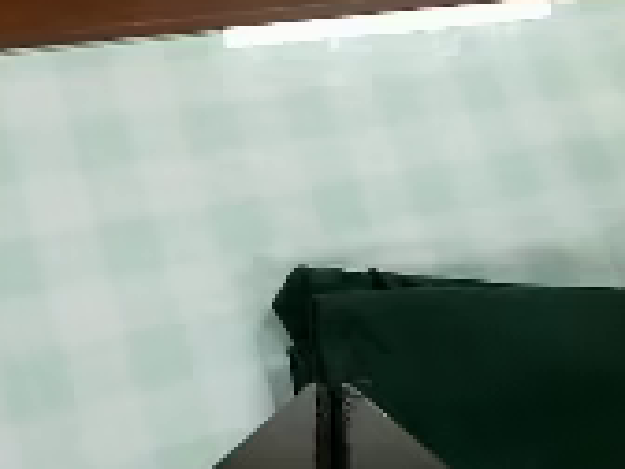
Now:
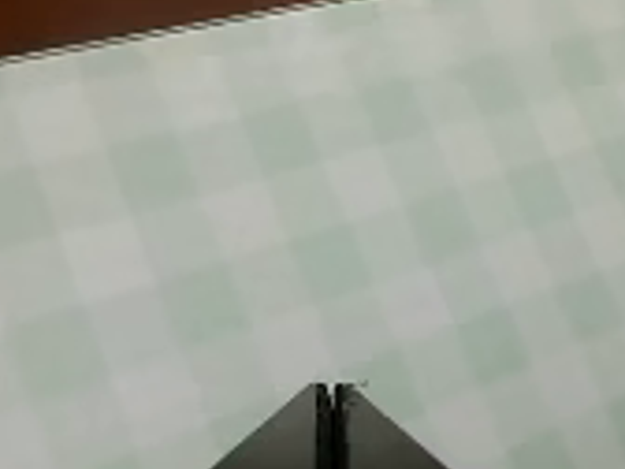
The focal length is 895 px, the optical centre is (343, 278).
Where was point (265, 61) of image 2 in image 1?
[310, 56]
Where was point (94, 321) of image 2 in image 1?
[167, 227]
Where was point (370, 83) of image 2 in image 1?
[391, 78]
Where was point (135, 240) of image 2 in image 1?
[201, 173]
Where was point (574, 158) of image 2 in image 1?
[555, 149]
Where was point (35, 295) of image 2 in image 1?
[125, 204]
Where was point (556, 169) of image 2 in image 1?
[538, 156]
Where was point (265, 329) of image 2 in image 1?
[294, 248]
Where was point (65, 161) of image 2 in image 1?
[155, 113]
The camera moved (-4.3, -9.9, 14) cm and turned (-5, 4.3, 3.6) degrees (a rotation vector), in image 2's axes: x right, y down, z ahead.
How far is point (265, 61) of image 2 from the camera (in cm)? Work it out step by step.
Match in image 1: (310, 56)
Lens distortion: small
Without the rotation = (310, 56) rotated by (5, -4.3, -3.6) degrees = (224, -26)
Disparity in y = -26 - 61 = -87 px
Pixels from centre = -26 - 278 = -304 px
Depth = (focal length × move down - pixels from centre × move ahead) / disparity = (895 × (-9.9) - (-304) × 14) / (-87) = (-8860.5 - (-4256)) / (-87) = -4604.5 / (-87) = 52.9 cm
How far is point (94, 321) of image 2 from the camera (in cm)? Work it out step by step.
Match in image 1: (167, 227)
Lens distortion: small
Without the rotation = (167, 227) rotated by (5, -4.3, -3.6) degrees = (89, 160)
Disparity in y = 160 - 321 = -161 px
Pixels from centre = 160 - 278 = -118 px
Depth = (focal length × move down - pixels from centre × move ahead) / disparity = (895 × (-9.9) - (-118) × 14) / (-161) = (-8860.5 - (-1652)) / (-161) = -7208.5 / (-161) = 44.8 cm
